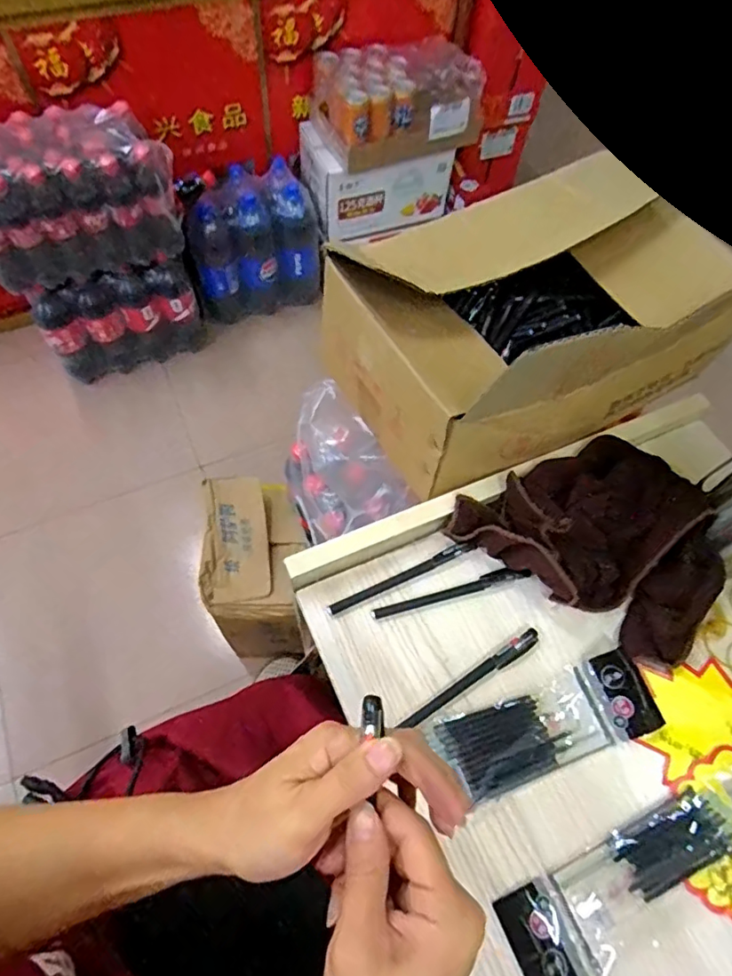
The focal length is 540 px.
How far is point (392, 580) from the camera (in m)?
0.465
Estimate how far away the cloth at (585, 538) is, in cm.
45.4
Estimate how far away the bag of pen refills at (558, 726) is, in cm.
42.1
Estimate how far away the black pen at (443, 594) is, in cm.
46.7
